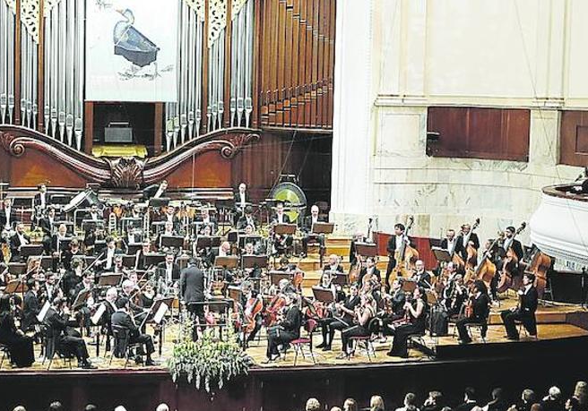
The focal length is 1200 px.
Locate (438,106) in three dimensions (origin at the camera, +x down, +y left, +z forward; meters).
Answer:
(-1.98, -2.87, 24.23)

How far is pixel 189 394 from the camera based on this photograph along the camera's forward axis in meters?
15.1

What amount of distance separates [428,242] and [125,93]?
698 centimetres

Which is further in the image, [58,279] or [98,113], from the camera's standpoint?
[98,113]

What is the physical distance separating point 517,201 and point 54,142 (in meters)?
9.35

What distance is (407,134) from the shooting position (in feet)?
79.3

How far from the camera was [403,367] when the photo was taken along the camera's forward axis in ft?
51.4

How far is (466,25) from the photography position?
79.7ft

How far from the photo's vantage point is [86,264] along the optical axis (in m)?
17.6

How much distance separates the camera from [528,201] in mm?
23101

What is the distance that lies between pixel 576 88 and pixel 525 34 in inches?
78.4

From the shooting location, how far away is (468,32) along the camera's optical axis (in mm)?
24267

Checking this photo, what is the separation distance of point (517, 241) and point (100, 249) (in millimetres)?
6726

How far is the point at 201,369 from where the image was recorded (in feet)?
48.7

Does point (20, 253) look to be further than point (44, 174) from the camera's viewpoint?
No

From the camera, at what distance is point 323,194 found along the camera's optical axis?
2630 cm

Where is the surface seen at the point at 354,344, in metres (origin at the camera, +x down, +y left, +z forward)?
(1.96, -0.85, 17.04)

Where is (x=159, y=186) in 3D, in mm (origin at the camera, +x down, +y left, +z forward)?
(-377, 2689, 23888)

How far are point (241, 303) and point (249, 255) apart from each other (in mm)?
1562

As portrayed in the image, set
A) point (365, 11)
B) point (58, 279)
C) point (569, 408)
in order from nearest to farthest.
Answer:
point (569, 408)
point (58, 279)
point (365, 11)

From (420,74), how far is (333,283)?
810 centimetres

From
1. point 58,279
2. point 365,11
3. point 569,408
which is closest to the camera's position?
point 569,408

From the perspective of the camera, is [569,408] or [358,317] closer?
[569,408]
